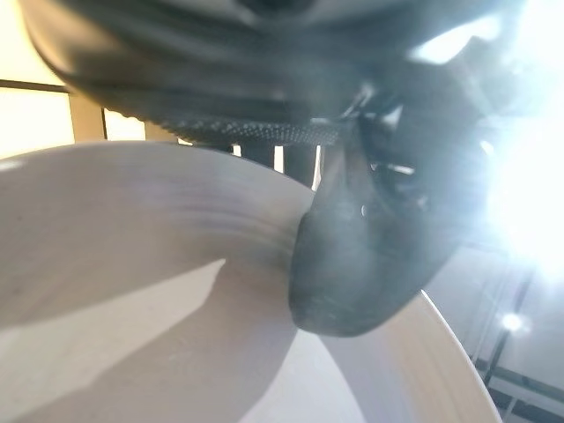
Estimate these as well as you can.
Depth estimate for point (162, 23), please. Measure in centimeters. Use a full sentence.

The distance from the camera to point (162, 23) is 4.8 centimeters.

Could you estimate how much farther point (419, 389) is from the camera than point (401, 179)? Measure in centimeters. Use a full sentence.

The additional distance from the camera to point (419, 389), beyond point (401, 179), is 3.0 centimeters.

Is the camera closer to point (259, 193) than to point (424, 14)?

No.

How much distance separates the camera from point (115, 259)? Measure in centimeters. Use a full sentence.

In camera coordinates, point (115, 259) has a depth of 8.1 centimeters.

Please report the distance between the lens and point (421, 263). Measure in centimeters. Use a full sentence.

Point (421, 263) sits 6.5 centimeters from the camera.

how far is point (259, 193) from point (419, 389) in real life
Measure in centimeters. Use a full sentence.

A straight line from point (419, 389) to point (259, 193) would be 8.5 centimeters long.

